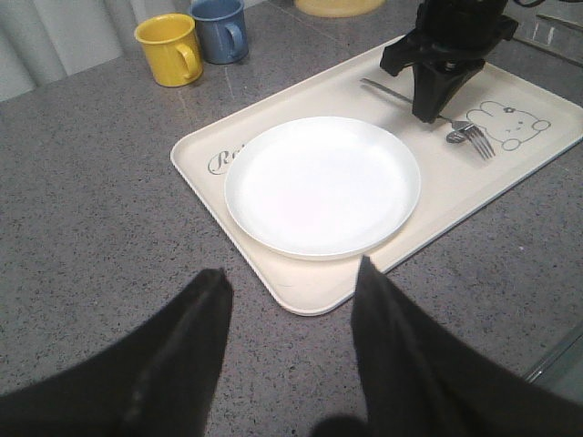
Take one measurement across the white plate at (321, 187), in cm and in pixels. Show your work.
True size ≈ 18.1 cm
Edges: (225, 188), (420, 188)
Apparent size = 420 − 225 = 195 px
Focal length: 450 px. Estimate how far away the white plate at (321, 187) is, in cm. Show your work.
Distance = focal length × true size ÷ apparent size = 450 × 18.1 ÷ 195 = 41.8 cm
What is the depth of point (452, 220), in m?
0.39
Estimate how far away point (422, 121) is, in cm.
46.6
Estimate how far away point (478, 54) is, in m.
0.40
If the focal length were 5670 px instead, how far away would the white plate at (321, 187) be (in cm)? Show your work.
Distance = focal length × true size ÷ apparent size = 5670 × 18.1 ÷ 195 = 526.3 cm
